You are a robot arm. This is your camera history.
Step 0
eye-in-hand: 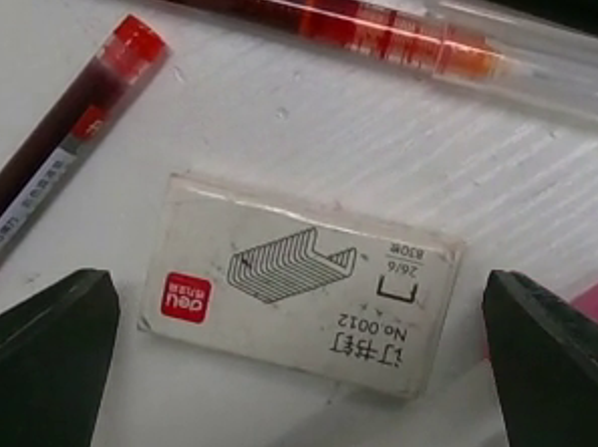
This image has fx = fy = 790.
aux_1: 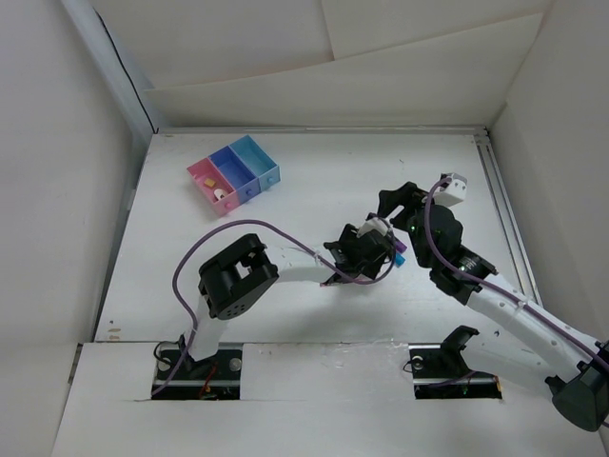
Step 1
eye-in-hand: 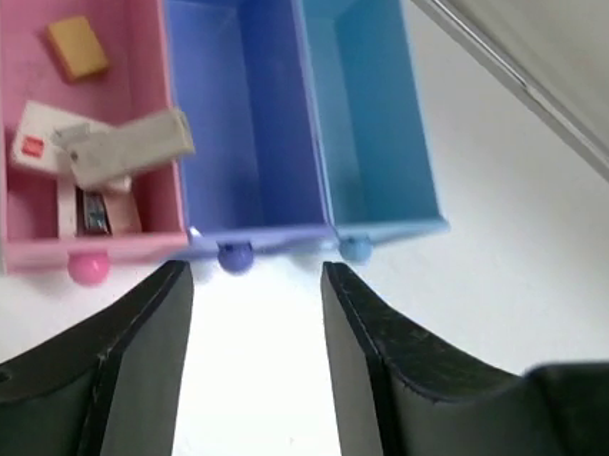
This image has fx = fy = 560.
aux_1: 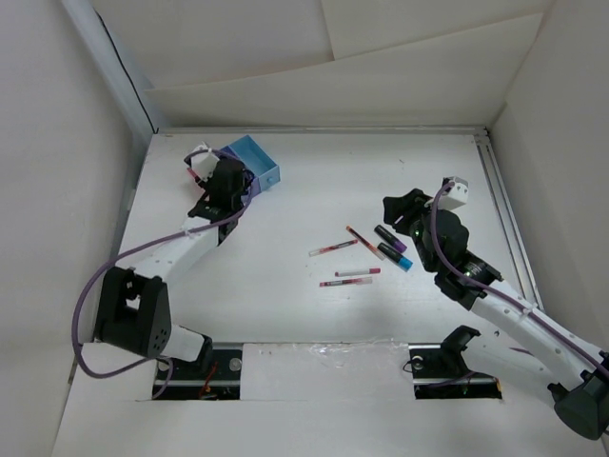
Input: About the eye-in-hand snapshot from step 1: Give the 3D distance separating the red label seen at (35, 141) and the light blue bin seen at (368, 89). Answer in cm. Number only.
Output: 20.9
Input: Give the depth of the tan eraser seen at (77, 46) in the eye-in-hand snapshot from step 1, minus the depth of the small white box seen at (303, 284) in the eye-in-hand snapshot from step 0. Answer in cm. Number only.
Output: 14.5
